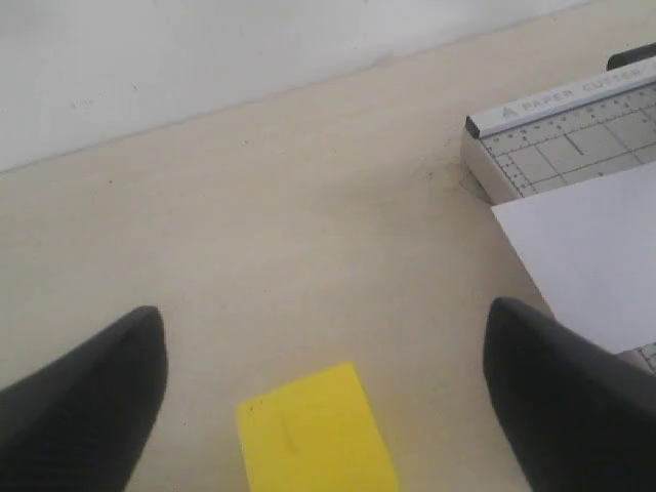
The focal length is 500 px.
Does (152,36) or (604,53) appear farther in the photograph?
(604,53)

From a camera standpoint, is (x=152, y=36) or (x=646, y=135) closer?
(x=646, y=135)

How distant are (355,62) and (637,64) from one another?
0.730ft

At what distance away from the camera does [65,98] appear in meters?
0.418

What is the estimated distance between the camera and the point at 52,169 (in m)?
0.455

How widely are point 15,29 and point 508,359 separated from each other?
0.401 m

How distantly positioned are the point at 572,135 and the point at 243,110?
277mm

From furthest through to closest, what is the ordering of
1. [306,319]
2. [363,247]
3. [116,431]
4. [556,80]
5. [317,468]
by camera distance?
[556,80], [363,247], [306,319], [317,468], [116,431]

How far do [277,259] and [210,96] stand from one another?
0.181m

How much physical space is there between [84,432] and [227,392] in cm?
23.5

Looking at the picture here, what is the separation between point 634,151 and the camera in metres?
0.329

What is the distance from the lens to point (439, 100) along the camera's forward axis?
436 mm

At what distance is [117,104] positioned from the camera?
1.425 ft

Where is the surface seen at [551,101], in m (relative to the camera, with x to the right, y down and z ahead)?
(0.157, -0.084, 0.354)

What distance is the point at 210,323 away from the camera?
0.336 meters

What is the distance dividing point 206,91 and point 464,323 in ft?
0.967

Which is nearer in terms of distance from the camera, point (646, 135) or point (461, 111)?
point (646, 135)

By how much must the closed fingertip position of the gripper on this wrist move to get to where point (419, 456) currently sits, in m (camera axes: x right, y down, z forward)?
(0.048, 0.091, 0.149)

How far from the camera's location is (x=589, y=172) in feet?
1.058

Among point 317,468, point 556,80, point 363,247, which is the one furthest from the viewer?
point 556,80

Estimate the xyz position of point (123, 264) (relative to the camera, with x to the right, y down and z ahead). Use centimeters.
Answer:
(-15.0, 3.1, 37.7)

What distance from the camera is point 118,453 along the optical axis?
0.095m

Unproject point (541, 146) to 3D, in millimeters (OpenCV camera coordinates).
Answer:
(144, -52, 340)

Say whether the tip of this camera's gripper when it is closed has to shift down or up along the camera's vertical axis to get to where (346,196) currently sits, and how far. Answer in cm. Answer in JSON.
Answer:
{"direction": "up", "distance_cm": 5.3}

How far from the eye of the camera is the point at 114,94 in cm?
42.6

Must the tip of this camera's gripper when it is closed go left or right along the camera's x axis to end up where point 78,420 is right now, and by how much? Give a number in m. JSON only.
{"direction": "left", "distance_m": 0.040}

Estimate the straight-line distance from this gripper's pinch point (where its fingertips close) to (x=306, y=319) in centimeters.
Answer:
21.0
